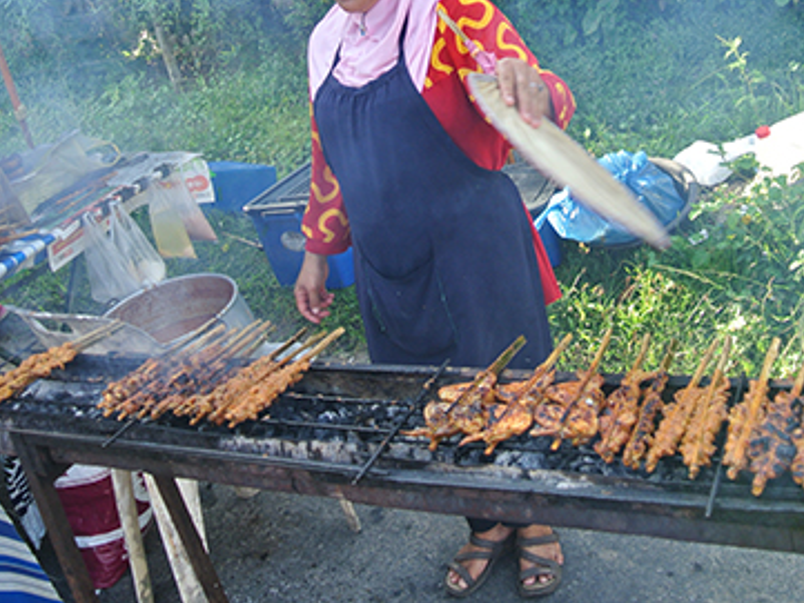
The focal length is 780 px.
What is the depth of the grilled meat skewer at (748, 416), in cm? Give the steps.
Edge pixels: (775, 337), (727, 476)
Actual size ≈ 37.6 cm
Size in the image = √((775 - 727)² + (476 - 337)²) = 147 px
Depth = focal length × actual size / size in the image = 780 × 37.6 / 147 = 199.5 cm
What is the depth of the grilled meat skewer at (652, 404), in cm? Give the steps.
Edge pixels: (676, 340), (628, 467)
Actual size ≈ 37.0 cm
Size in the image = √((676 - 628)² + (467 - 340)²) = 136 px
Depth = focal length × actual size / size in the image = 780 × 37.0 / 136 = 212.2 cm
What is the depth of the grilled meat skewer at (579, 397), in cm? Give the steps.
Edge pixels: (611, 329), (573, 444)
Actual size ≈ 34.4 cm
Size in the image = √((611 - 573)² + (444 - 329)²) = 121 px
Depth = focal length × actual size / size in the image = 780 × 34.4 / 121 = 221.8 cm
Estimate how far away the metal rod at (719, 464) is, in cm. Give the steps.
Edge pixels: (741, 374), (707, 519)
Actual size ≈ 34.4 cm
Size in the image = √((741 - 707)² + (519 - 374)²) = 149 px
Depth = focal length × actual size / size in the image = 780 × 34.4 / 149 = 180.1 cm
